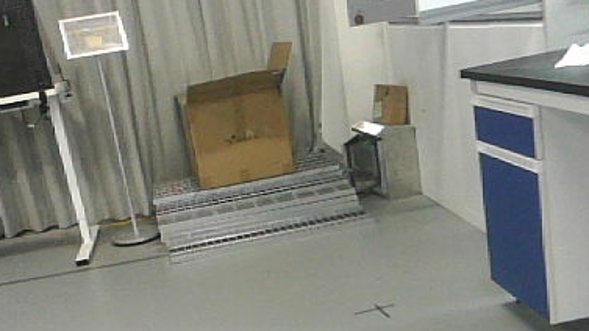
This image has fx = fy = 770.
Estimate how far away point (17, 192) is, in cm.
433.0
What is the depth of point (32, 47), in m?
3.51
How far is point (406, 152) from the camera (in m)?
3.92
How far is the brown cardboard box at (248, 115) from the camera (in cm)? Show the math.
Physical size: about 50.9 cm
Endpoints: (186, 117), (288, 114)
Apparent size = sqrt((288 - 186)^2 + (117 - 114)^2) = 102 px
Depth = focal length * physical size / apparent size = 770 * 50.9 / 102 = 384.2 cm
